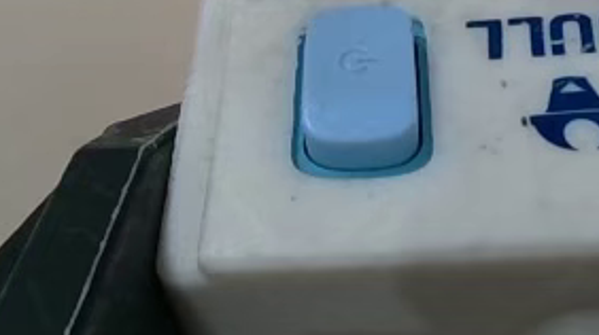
For this image, determine the depth of the blue BULL logo. Answer in a sentence.
Answer:
It's about 3.1 inches away.
Looking at the pale blue rocker switch, how wide is it? Tell me briefly.
Answer:
0.5 inches
Say the depth of the pale blue rocker switch. Tell me briefly.
Answer:
3.0 inches.
What distance is there between the power strip and the blue BULL logo? Tell me briefly.
Answer:
Just about 0.4 inches.
